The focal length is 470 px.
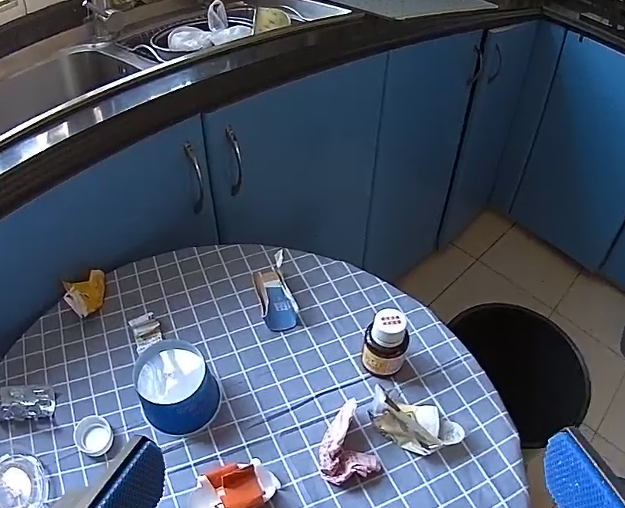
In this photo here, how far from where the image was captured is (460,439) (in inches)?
15.54

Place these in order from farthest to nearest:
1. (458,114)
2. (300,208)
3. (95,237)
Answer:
(458,114), (300,208), (95,237)

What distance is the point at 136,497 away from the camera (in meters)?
0.091

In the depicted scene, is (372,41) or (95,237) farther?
(372,41)

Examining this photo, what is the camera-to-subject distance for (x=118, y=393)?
44.3 centimetres

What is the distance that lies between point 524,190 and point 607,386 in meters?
0.703

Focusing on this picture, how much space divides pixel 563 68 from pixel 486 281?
0.703 meters

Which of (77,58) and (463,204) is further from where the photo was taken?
(463,204)

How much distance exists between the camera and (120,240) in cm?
57.2

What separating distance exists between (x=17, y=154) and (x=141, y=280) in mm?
219

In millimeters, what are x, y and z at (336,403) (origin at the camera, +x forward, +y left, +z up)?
(443, -22, -145)

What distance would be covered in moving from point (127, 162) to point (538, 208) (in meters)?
1.354

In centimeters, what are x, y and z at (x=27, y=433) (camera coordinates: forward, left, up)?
(40.1, 30.2, -17.6)

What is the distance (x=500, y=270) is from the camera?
1.433m

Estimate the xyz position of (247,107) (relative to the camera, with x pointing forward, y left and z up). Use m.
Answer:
(0.619, 0.090, 0.199)

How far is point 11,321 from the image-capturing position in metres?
0.491

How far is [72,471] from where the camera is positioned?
0.377m

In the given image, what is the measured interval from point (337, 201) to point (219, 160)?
326 millimetres

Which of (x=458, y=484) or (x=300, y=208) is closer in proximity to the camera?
(x=458, y=484)

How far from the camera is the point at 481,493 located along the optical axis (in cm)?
37.1

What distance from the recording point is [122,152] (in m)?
0.513

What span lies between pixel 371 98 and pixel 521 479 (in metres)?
0.659

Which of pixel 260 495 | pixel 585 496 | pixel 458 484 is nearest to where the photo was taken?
pixel 585 496
